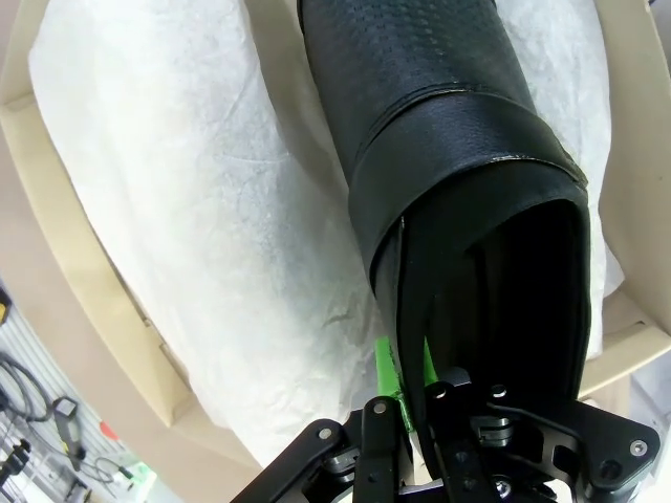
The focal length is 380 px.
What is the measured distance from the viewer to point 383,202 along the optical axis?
0.098 metres

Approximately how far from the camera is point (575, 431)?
0.077 meters

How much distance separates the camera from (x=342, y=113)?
12.0 centimetres

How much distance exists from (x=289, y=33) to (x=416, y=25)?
0.088m

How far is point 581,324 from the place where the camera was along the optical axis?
0.106 m

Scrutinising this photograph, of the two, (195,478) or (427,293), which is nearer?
(427,293)

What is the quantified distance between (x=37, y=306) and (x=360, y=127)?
0.428m

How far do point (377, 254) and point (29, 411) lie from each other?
886 mm

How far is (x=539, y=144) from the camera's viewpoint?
3.33 inches

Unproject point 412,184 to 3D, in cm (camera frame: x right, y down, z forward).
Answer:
(1.8, -1.8, 9.1)

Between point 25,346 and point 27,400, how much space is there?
0.171 m

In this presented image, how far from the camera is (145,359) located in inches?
12.23

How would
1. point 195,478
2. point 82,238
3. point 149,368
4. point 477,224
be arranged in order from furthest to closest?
point 195,478
point 149,368
point 82,238
point 477,224

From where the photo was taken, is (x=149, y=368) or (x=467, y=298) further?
(x=149, y=368)

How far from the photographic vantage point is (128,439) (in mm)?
408

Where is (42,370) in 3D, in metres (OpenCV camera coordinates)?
(-0.538, 0.206, 0.525)

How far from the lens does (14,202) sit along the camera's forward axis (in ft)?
0.956

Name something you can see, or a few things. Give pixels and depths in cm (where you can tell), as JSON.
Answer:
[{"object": "shoe", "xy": [440, 137], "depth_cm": 9.0}, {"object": "white tissue paper", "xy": [211, 210]}]
